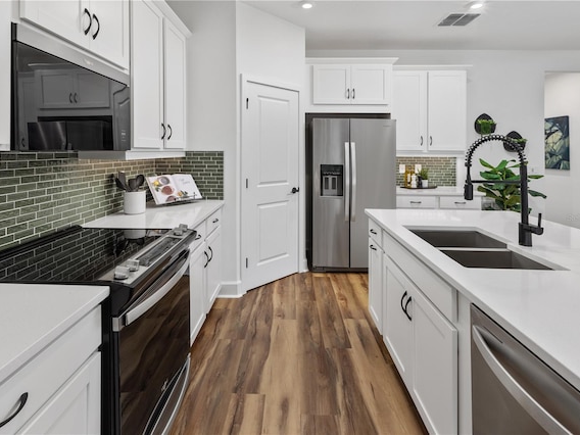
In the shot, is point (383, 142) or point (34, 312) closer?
point (34, 312)

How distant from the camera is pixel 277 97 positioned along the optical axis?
3.95 meters

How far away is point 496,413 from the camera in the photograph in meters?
1.04

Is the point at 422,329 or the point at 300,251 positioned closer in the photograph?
the point at 422,329

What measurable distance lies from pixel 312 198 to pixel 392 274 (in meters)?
2.40

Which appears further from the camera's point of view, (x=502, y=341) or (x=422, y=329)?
(x=422, y=329)

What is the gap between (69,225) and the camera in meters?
2.17

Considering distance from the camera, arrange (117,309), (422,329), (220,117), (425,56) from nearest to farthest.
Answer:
(117,309) → (422,329) → (220,117) → (425,56)

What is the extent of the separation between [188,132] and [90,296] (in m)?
2.73

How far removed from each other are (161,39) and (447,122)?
3.59m

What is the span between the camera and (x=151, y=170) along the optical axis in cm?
355

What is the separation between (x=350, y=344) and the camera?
8.90 feet

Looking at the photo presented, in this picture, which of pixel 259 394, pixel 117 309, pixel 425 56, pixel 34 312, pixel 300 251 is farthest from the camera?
pixel 425 56

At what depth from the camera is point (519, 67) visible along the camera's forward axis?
5307 mm

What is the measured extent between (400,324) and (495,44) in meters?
4.45

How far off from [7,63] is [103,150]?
0.65 m

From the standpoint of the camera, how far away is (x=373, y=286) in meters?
2.82

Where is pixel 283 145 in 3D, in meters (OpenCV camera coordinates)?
(-0.07, -0.73, 4.07)

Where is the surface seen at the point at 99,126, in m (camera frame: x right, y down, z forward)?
(-0.85, -0.41, 1.75)

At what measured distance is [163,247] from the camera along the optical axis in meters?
1.67

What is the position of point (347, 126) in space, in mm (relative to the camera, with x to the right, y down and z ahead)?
(632, -1006, 4422)

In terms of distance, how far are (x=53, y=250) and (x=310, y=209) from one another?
3.44 metres

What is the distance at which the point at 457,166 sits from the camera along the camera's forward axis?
17.2 ft
